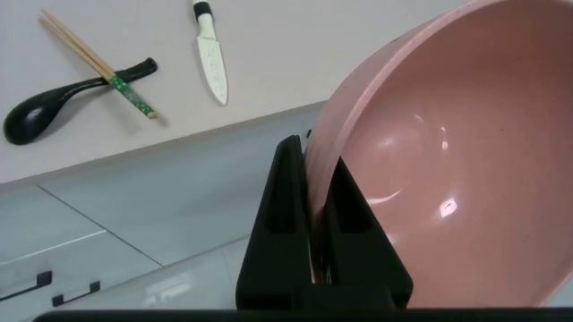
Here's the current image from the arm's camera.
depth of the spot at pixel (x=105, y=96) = 334 mm
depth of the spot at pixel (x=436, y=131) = 159 mm
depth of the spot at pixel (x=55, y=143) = 300 mm
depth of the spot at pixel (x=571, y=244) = 137 mm
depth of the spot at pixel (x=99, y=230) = 473 mm
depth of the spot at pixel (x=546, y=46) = 119 mm
